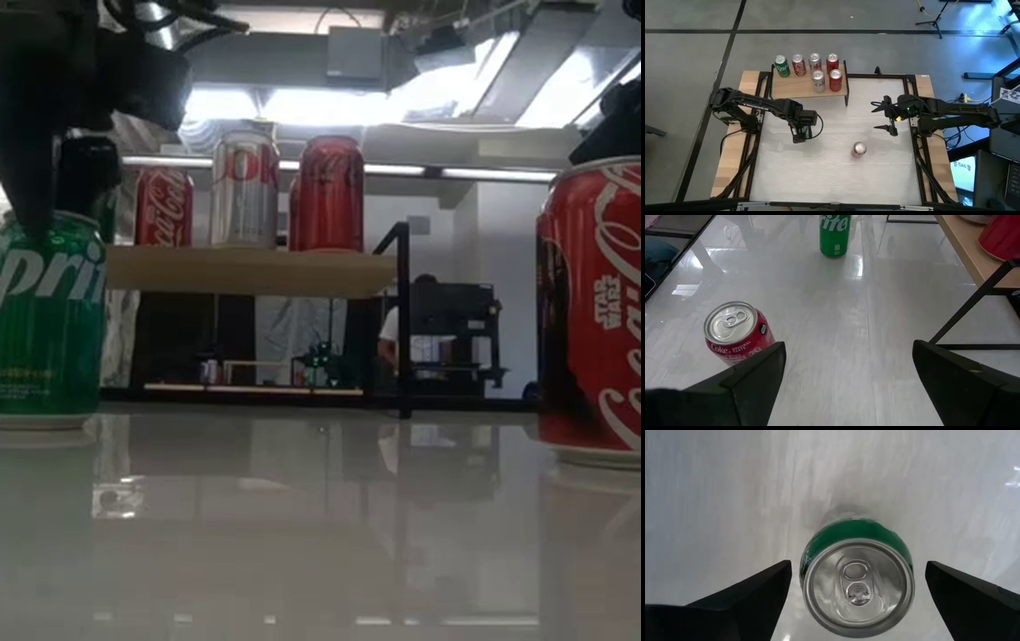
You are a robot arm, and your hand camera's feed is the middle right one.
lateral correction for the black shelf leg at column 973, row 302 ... right
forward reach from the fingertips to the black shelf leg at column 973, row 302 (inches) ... 5.0
